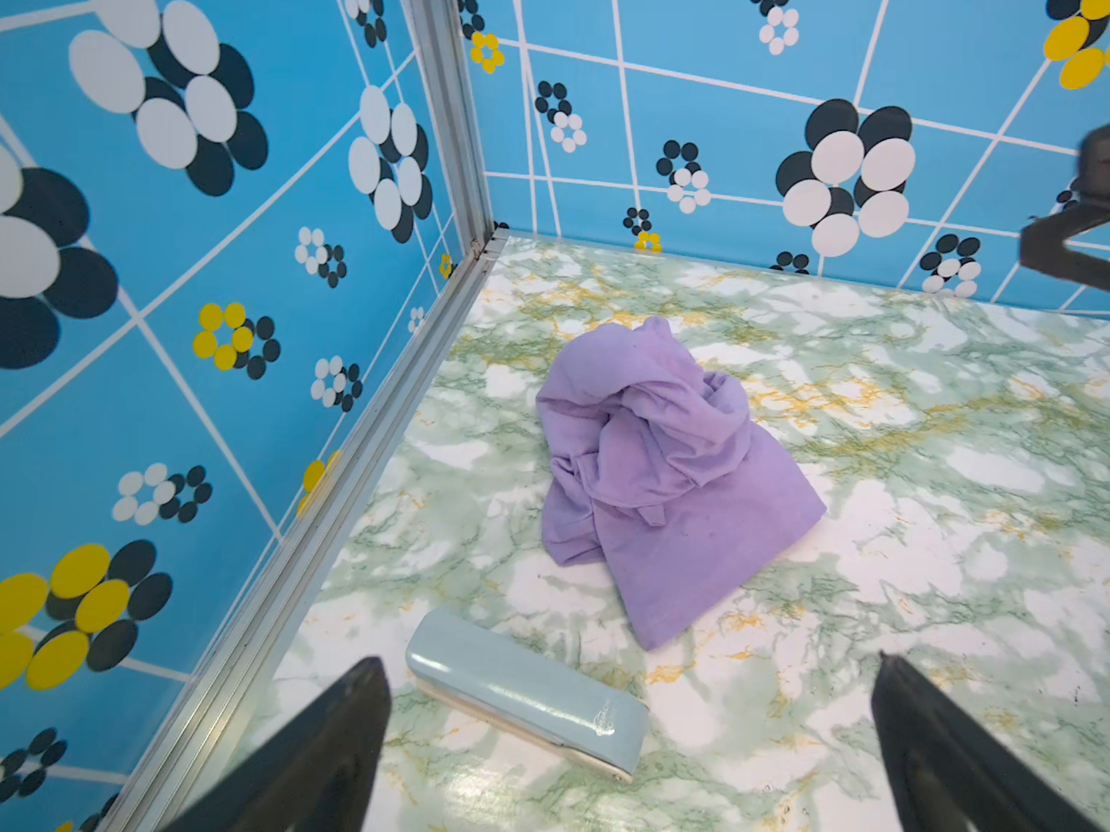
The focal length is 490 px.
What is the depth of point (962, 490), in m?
0.444
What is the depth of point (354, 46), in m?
0.429
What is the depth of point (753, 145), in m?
0.567
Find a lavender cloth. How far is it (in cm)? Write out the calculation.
Position in the image: (678, 495)
Edge pixels: (557, 357), (737, 586)
Size in the image = √((737 - 557)² + (586 - 357)²) = 291 px
Actual size ≈ 22.2 cm
Depth = focal length · actual size / size in the image = 490 · 22.2 / 291 = 37.4 cm
